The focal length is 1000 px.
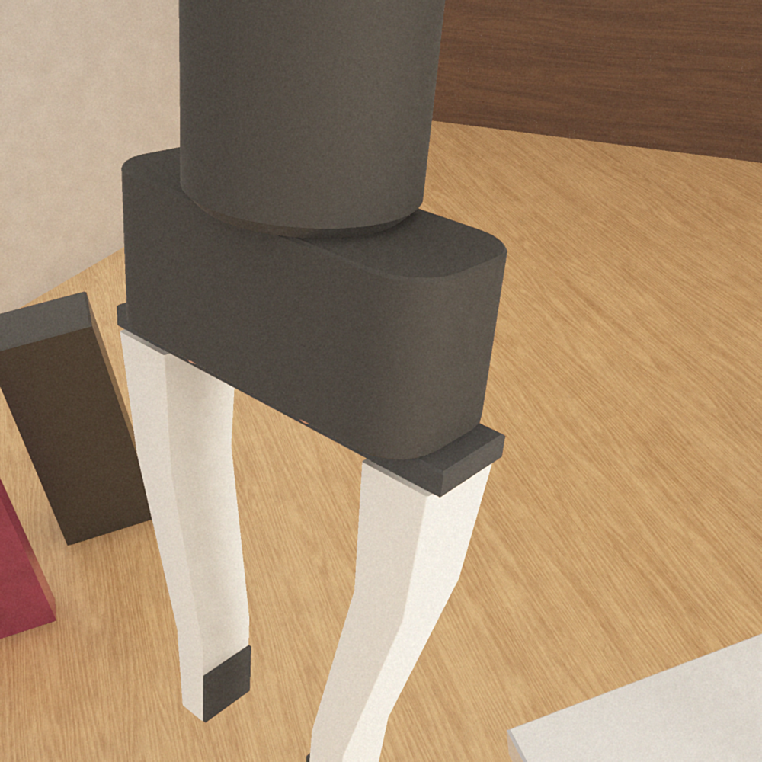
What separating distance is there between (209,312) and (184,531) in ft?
0.239

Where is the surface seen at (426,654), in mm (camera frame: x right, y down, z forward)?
(69, 419, 1526)

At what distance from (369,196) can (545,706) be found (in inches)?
53.47

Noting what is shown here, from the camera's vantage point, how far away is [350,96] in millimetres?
169

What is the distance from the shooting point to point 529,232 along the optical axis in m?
2.631

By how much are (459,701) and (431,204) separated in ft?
5.590

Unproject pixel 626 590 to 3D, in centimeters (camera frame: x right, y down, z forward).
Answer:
(38.9, 33.1, 157.9)

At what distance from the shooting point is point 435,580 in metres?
0.211

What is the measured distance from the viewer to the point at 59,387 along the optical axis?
1.670 metres

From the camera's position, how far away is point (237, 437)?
205.1 cm

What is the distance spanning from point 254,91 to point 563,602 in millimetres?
1495

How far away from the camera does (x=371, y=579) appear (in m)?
0.209

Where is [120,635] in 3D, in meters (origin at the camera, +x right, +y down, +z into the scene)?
(-0.428, 0.419, 1.642)

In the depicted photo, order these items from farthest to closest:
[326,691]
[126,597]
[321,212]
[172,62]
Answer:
[172,62]
[126,597]
[326,691]
[321,212]

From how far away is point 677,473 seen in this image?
1787 mm

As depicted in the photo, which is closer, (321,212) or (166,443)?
(321,212)

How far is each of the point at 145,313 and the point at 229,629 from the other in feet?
0.325

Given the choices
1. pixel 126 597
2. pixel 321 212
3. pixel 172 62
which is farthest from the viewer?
pixel 172 62

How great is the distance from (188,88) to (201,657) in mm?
156

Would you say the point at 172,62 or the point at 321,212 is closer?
the point at 321,212

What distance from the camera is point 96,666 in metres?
1.594

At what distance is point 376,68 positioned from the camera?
0.169m

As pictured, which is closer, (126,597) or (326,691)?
(326,691)
